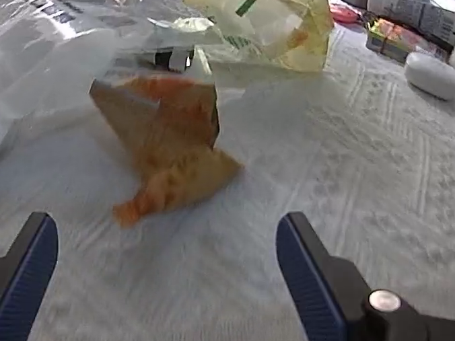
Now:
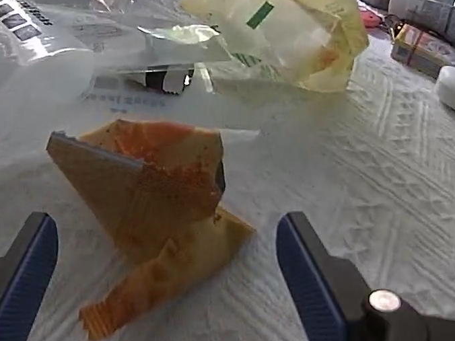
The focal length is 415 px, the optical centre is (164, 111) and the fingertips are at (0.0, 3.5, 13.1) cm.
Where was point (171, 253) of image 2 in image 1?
[180, 167]
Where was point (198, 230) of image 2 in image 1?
[200, 153]
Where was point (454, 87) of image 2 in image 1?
[421, 69]
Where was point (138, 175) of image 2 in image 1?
[155, 113]
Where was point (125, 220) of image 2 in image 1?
[145, 145]
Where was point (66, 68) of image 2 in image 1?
[95, 45]
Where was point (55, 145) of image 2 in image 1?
[96, 89]
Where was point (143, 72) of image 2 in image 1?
[153, 53]
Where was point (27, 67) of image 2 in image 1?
[65, 43]
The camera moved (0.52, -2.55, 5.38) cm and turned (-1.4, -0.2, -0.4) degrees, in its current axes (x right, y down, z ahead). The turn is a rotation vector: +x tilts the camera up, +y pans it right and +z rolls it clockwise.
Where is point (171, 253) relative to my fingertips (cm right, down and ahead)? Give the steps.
In image 1: (180, 167)
Lens distortion: small
With the camera's turn undone = (180, 167) rotated by (1.4, 0.2, 0.4) degrees = (181, 157)
Shift in y = 157 - 253 = -96 px
Pixels from centre = 157 - 111 = 46 px
Depth = (focal length · move down - pixels from centre · move ahead) / shift = (415 · (-2.55) - 46 · 5.38) / (-96) = (-1058.25 - 247.48) / (-96) = -1305.73 / (-96) = 13.6 cm
Right of the camera = (x - centre x) · depth / focal length = (171 - 164) · 13.6 / 415 = 0.2 cm
Down from the camera = (y - centre y) · depth / focal length = (253 - 111) · 13.6 / 415 = 4.7 cm
From the fingertips = (right, down, depth) - fingertips = (0.2, 4.7, 13.6) - (0.0, 3.5, 13.1) = (0.2, 1.2, 0.5) cm
Between the fingers? maybe
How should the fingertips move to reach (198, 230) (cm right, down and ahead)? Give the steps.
In image 1: (200, 153)
Lens distortion: small
With the camera's turn undone = (200, 153) rotated by (1.4, 0.2, 0.4) degrees = (201, 143)
Shift in y = 143 - 230 = -87 px
Pixels from centre = 143 - 111 = 32 px
Depth = (focal length · move down - pixels from centre · move ahead) / shift = (415 · (-2.55) - 32 · 5.38) / (-87) = (-1058.25 - 172.16) / (-87) = -1230.41 / (-87) = 14.1 cm
Right of the camera ≈ 1.2 cm
Down from the camera ≈ 4.2 cm
From the fingertips = (right, down, depth) - fingertips = (1.2, 4.2, 14.1) - (0.0, 3.5, 13.1) = (1.2, 0.7, 1.0) cm
Between the fingers? maybe
